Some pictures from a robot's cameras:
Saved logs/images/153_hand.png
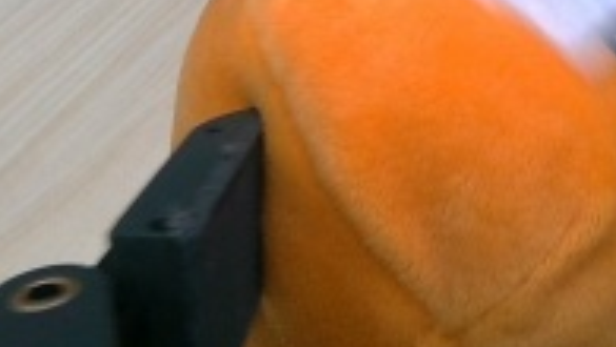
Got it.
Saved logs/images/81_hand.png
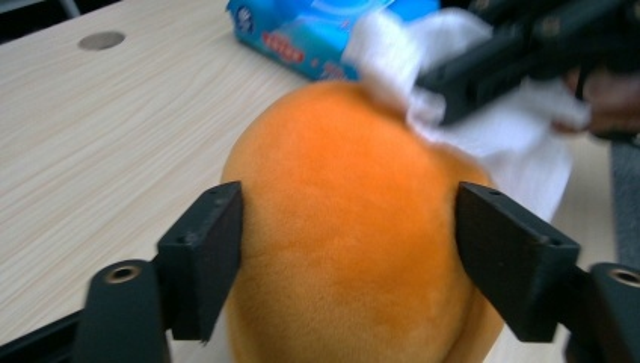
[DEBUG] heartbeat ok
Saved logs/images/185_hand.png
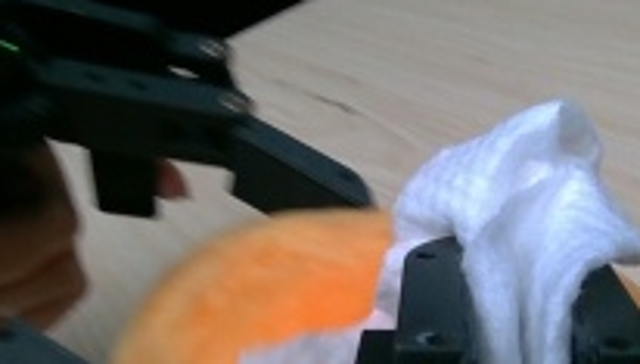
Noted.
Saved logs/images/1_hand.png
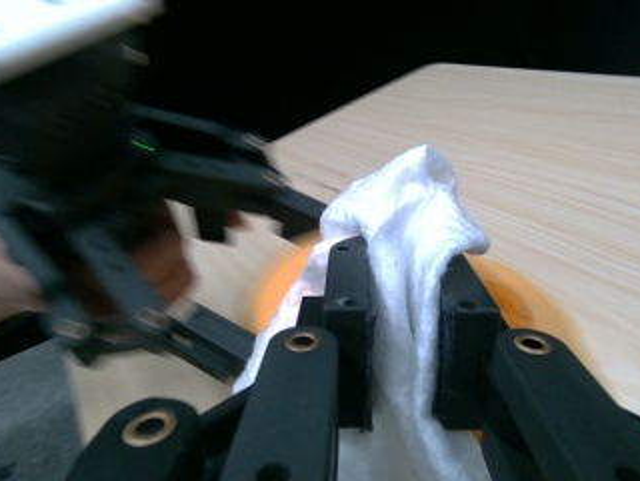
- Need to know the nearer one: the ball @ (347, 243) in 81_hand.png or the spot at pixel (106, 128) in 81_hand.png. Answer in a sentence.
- The ball @ (347, 243) in 81_hand.png sits closer.
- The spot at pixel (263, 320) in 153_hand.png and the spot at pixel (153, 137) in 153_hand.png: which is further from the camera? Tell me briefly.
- Farther: the spot at pixel (153, 137) in 153_hand.png
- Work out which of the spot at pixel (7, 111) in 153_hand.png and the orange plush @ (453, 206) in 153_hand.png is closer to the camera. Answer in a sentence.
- The orange plush @ (453, 206) in 153_hand.png sits closer.
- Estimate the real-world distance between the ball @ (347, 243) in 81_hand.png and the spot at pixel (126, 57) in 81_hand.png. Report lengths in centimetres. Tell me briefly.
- approx 37.5 cm
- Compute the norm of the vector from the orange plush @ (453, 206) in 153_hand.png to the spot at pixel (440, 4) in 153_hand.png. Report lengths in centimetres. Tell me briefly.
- Around 3.2 cm.
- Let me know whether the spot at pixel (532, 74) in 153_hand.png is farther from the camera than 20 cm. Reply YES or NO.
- NO.
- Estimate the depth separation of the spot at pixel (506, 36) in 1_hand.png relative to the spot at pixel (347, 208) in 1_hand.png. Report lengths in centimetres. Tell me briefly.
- Approximately 125.9 cm.
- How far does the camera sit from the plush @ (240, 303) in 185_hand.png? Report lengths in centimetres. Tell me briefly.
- Estimated at 11.5 cm.
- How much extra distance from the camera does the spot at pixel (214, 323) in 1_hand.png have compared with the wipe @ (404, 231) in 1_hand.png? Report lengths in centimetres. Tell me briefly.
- Estimated 5.3 cm.
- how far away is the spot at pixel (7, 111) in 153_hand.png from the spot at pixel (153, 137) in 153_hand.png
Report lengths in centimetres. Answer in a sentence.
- I get 6.0 cm.
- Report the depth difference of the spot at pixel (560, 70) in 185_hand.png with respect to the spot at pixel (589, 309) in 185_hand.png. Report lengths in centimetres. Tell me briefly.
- 29.3 cm.
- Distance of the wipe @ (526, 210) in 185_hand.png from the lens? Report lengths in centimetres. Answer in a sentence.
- The camera is 8.9 cm from the wipe @ (526, 210) in 185_hand.png.
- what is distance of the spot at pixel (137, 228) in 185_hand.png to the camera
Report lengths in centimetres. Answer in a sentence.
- I'd estimate 36.2 cm.
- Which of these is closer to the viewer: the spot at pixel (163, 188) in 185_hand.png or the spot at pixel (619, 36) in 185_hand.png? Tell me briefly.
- the spot at pixel (163, 188) in 185_hand.png
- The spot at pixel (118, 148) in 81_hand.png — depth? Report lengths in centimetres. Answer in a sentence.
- The spot at pixel (118, 148) in 81_hand.png sits about 25.6 cm away.
